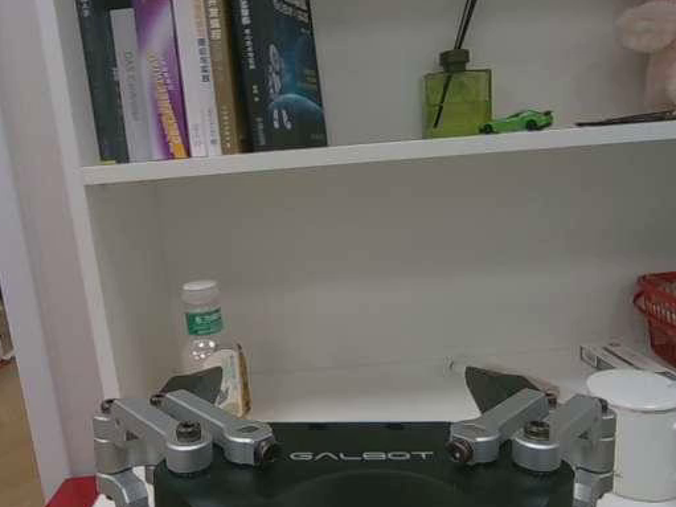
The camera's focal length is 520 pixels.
**Question:** If you measured from the camera, would the point at x=633, y=428 or the point at x=631, y=290 be closer?
**Answer:** The point at x=633, y=428.

**Question:** In this picture, how far from the camera is the point at x=306, y=228? [inches]
**Answer:** About 31 inches.

**Question:** Do you think the point at x=562, y=330 or the point at x=13, y=373 is closer to the camera?
**Answer:** The point at x=562, y=330.

**Question:** what is distance of the point at x=643, y=261 to the camera
[inches]
**Answer:** About 32 inches.

**Question:** Find the distance between the point at x=222, y=299 and the camera. [inches]
**Answer:** About 31 inches.

